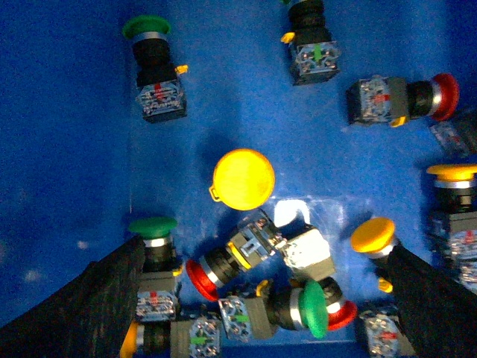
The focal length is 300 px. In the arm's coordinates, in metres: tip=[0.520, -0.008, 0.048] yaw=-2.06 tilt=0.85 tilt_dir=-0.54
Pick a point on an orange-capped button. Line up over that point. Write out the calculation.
Orange-capped button: pixel (373, 236)
Spot straight below the gripper: (238, 266)
Offset right in the image: about 0.104 m
Offset up in the image: about 0.025 m
Image right, in the arm's axes = (cos(yaw), sin(yaw)) = (cos(-2.06), sin(-2.06)) = (-0.470, -0.883)
Image up, in the arm's axes = (-sin(yaw), cos(yaw)) = (0.883, -0.470)
Move = offset right * image right + offset up * image up = 0.104 * (-0.470, -0.883) + 0.025 * (0.883, -0.470) = (-0.027, -0.104) m
Target = tip + move = (0.520, -0.008) + (-0.027, -0.104) = (0.493, -0.112) m
Length of the move = sqrt((-0.027)^2 + (-0.104)^2) = 0.107 m
Lined up to begin with (within 0.02 m)? 0.107 >= 0.02, so no
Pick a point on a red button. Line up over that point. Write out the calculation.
Red button: pixel (223, 265)
Spot straight below the gripper: (238, 266)
Offset right in the image: about -0.010 m
Offset up in the image: about 0.000 m
Image right, in the arm's axes = (cos(yaw), sin(yaw)) = (cos(-2.06), sin(-2.06)) = (-0.470, -0.883)
Image up, in the arm's axes = (-sin(yaw), cos(yaw)) = (0.883, -0.470)
Move = offset right * image right + offset up * image up = -0.010 * (-0.470, -0.883) + 0.000 * (0.883, -0.470) = (0.005, 0.009) m
Target = tip + move = (0.520, -0.008) + (0.005, 0.009) = (0.525, 0.001) m
Length of the move = sqrt(0.005^2 + 0.009^2) = 0.010 m
Lined up to begin with (within 0.02 m)? 0.010 < 0.02, so yes
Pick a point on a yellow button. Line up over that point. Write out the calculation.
Yellow button: pixel (244, 180)
Spot straight below the gripper: (238, 266)
Offset right in the image: about -0.002 m
Offset up in the image: about 0.048 m
Image right, in the arm's axes = (cos(yaw), sin(yaw)) = (cos(-2.06), sin(-2.06)) = (-0.470, -0.883)
Image up, in the arm's axes = (-sin(yaw), cos(yaw)) = (0.883, -0.470)
Move = offset right * image right + offset up * image up = -0.002 * (-0.470, -0.883) + 0.048 * (0.883, -0.470) = (0.043, -0.021) m
Target = tip + move = (0.520, -0.008) + (0.043, -0.021) = (0.563, -0.029) m
Length of the move = sqrt(0.043^2 + (-0.021)^2) = 0.048 m
Lined up to begin with (within 0.02 m)? 0.048 >= 0.02, so no
